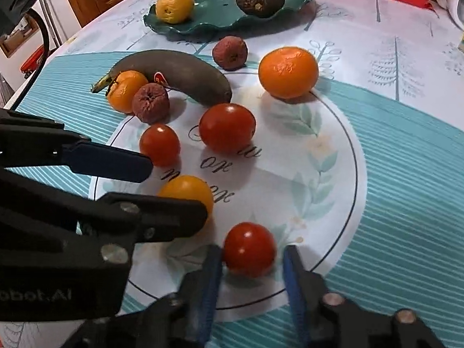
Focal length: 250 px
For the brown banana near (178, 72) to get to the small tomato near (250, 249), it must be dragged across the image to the right.
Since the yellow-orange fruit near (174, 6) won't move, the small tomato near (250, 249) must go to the left in the image to meet it.
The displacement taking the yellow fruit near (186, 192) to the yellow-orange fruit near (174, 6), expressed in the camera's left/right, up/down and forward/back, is 7 centimetres left, 23 centimetres up and 12 centimetres forward.
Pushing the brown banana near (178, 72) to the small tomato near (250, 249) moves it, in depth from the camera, closer
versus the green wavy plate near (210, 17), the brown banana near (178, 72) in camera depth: closer
